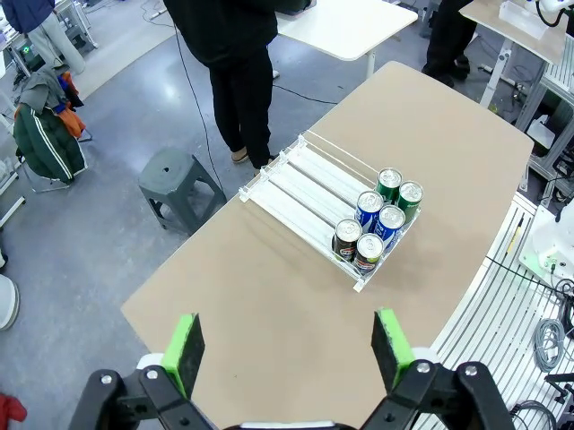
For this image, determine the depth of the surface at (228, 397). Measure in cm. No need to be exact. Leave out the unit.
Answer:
59
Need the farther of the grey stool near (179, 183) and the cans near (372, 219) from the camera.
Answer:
grey stool
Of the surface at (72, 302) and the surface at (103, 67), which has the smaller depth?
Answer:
surface at (72, 302)
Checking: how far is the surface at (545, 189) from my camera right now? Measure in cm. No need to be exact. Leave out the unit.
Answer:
159
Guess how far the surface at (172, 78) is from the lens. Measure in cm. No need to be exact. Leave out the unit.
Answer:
253
